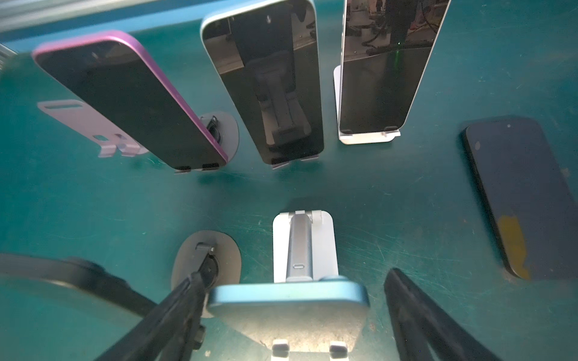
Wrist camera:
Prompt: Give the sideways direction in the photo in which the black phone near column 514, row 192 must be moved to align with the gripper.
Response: left

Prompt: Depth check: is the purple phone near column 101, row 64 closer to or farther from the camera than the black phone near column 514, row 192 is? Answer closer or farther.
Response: closer

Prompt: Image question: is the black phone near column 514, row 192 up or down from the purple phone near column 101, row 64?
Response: down

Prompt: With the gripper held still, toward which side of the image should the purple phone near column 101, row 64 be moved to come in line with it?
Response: right

